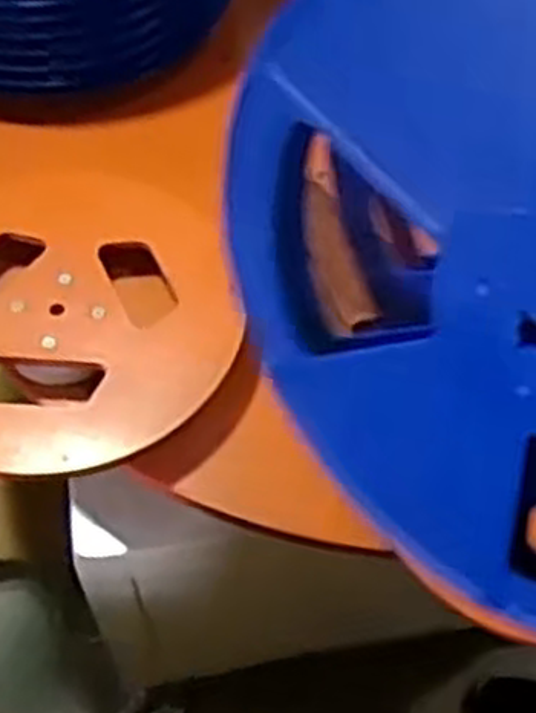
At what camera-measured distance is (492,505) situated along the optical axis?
0.52 m

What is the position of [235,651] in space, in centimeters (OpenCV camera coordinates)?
(-3.2, 29.2, 112.5)

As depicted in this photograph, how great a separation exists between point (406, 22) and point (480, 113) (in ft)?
0.14

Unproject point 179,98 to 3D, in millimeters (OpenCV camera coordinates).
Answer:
(-83, -249, 1107)

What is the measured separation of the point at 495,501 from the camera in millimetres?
515

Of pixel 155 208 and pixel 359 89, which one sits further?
pixel 155 208

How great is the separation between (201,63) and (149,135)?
118mm

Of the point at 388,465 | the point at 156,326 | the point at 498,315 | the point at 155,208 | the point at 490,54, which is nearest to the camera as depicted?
the point at 490,54

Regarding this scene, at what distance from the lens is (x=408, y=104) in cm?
44.2

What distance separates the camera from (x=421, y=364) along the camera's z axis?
0.51 meters

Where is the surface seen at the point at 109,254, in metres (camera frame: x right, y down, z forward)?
(-0.123, -0.080, 0.905)

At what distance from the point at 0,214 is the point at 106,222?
0.08m

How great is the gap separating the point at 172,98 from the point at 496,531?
0.70 meters

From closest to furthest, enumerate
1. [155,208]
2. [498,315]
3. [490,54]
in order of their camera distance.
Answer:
[490,54], [498,315], [155,208]

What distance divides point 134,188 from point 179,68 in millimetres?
181

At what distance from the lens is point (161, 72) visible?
1.08 m

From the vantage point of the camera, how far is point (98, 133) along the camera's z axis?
1018 millimetres

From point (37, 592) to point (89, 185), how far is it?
0.54m

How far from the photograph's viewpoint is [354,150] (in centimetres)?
47.5

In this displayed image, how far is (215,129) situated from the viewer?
1043 millimetres

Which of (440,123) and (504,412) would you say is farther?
(504,412)

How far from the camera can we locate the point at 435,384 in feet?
1.66
